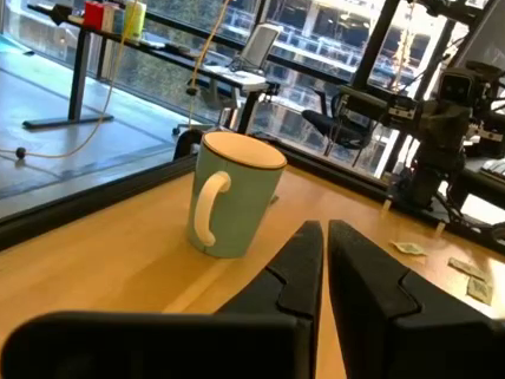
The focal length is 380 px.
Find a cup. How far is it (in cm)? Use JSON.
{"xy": [240, 162], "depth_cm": 37.7}
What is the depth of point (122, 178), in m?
0.48
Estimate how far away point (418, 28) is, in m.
2.94
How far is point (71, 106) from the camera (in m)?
2.87
